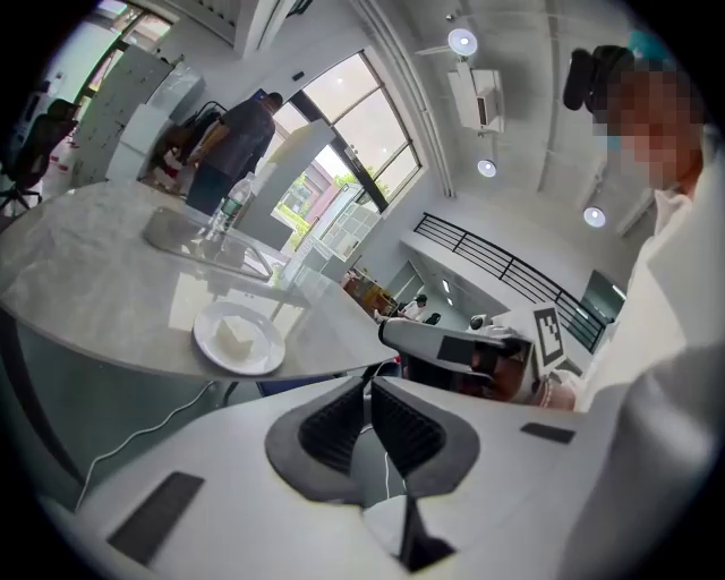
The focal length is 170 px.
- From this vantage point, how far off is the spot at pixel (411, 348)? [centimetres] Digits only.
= 14
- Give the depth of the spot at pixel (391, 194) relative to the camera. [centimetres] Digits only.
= 470
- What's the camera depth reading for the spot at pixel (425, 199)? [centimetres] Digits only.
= 510
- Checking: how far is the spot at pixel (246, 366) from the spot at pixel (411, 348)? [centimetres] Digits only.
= 23
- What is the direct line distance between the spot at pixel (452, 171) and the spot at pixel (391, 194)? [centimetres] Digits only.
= 230
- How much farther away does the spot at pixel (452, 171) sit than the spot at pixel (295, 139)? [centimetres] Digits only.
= 302
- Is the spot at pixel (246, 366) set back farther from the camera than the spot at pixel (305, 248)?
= no
